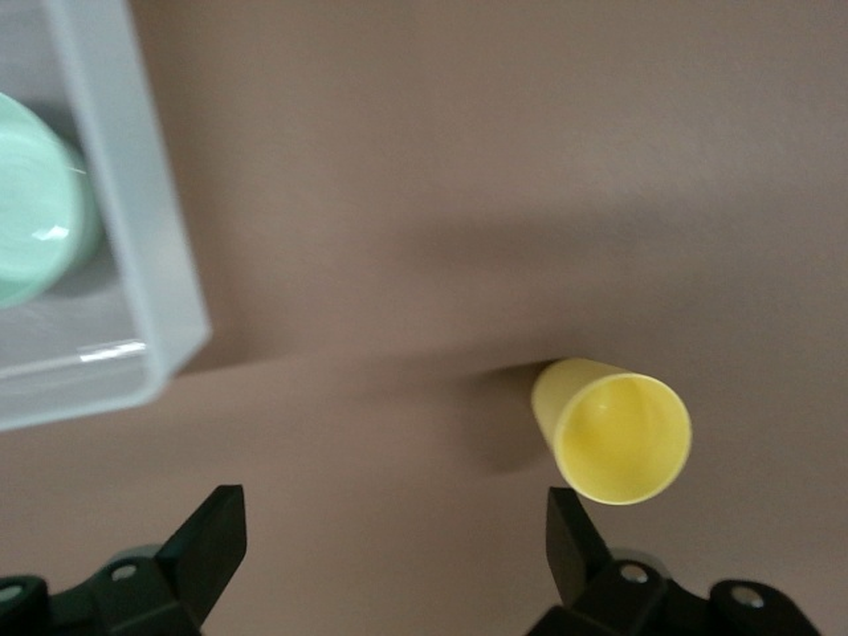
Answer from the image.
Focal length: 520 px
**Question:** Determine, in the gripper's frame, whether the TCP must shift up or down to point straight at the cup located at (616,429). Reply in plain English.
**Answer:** In the gripper's frame, the vertical direction toward the cup located at (616,429) is down.

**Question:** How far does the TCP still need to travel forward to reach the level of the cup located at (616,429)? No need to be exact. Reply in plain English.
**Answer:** To be level with the cup located at (616,429), the gripper must still advance 17 centimetres.

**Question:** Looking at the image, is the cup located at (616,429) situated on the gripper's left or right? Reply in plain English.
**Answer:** The side of the gripper that the cup located at (616,429) is on is the right.

